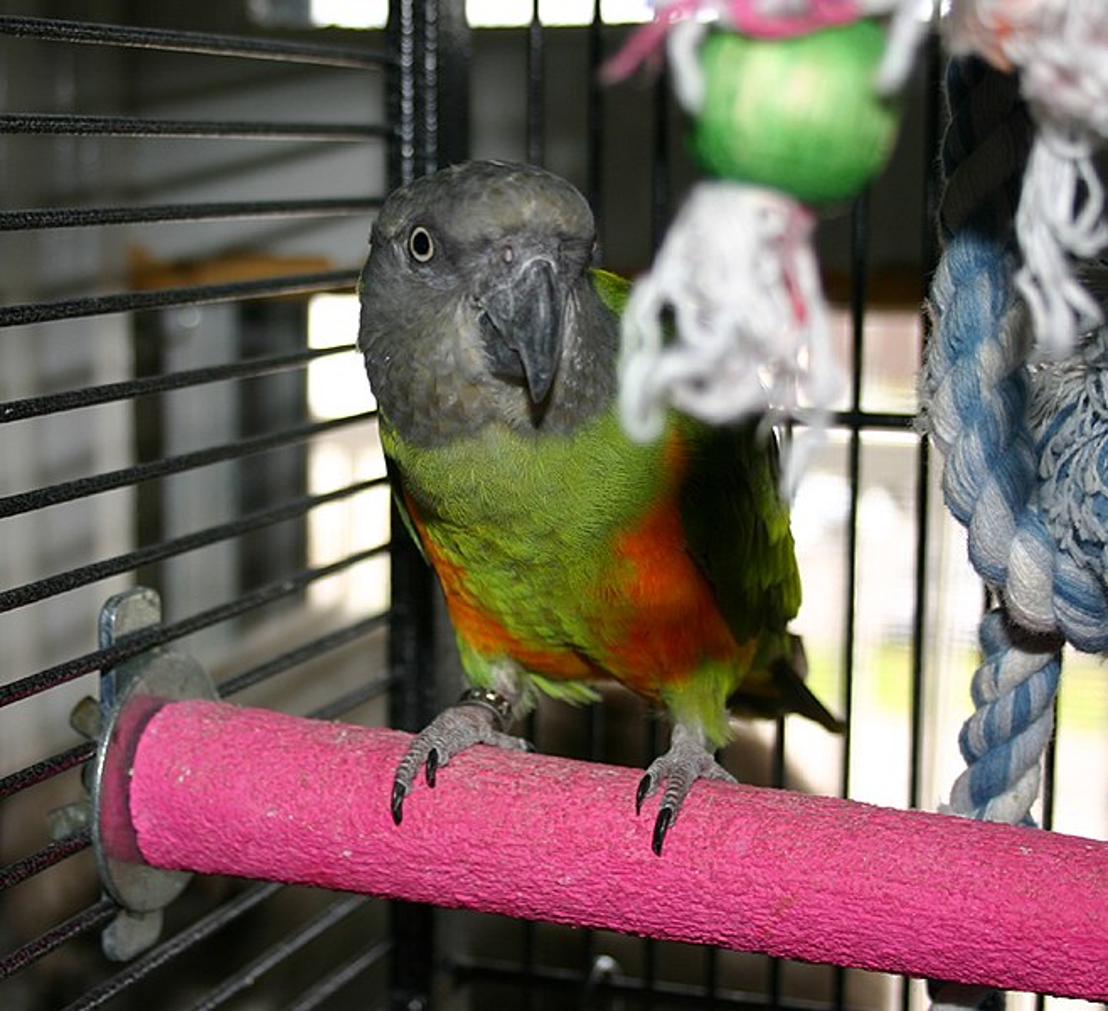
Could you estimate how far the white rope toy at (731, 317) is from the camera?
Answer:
0.35m.
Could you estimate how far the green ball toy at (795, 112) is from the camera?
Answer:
0.35m.
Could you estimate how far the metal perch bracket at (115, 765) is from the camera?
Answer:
0.58m.
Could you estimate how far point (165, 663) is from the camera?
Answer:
0.61m.
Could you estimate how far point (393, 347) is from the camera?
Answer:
0.60m.
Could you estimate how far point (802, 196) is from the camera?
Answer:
0.36m.
